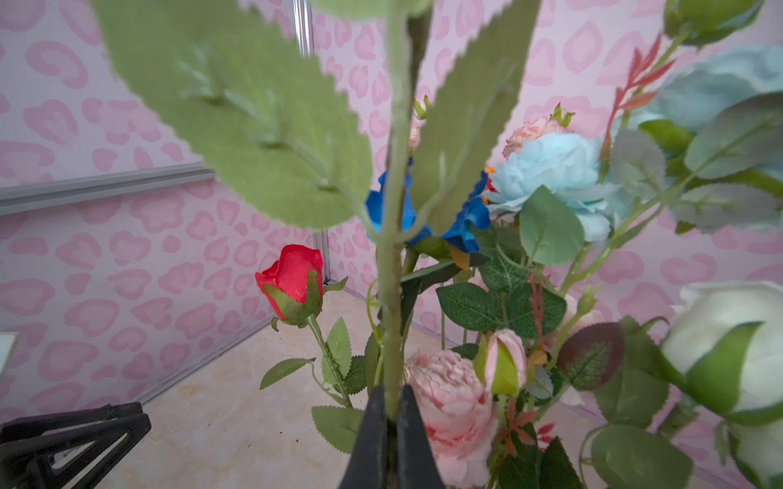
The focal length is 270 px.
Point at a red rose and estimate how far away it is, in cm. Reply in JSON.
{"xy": [286, 274], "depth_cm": 22.4}
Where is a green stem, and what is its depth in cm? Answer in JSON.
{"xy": [311, 318], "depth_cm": 22.6}
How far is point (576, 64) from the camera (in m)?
0.423
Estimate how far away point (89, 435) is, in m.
0.206
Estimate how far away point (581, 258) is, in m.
0.139
